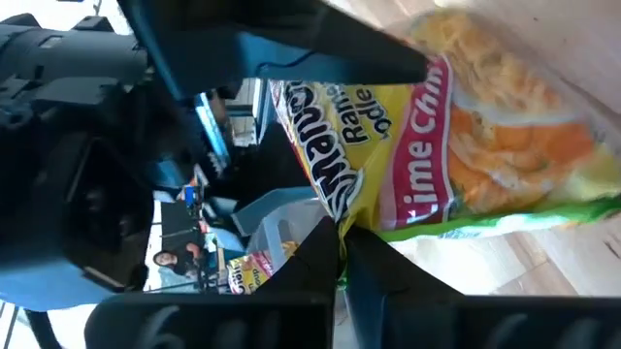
### Distance of the surface at [356, 251] from the lens? I need it in cm. Roughly is fine. Number only.
8

### what is distance of the surface at [170, 144] to the camera
I need it in cm. Roughly is fine. Number only.
13

### What's the camera's distance to the surface at [577, 210]? I need it in cm. Roughly is fine. Number only.
11

### Tell me which of the surface at [46, 208] and the surface at [478, 107] is more distant from the lens.
surface at [478, 107]

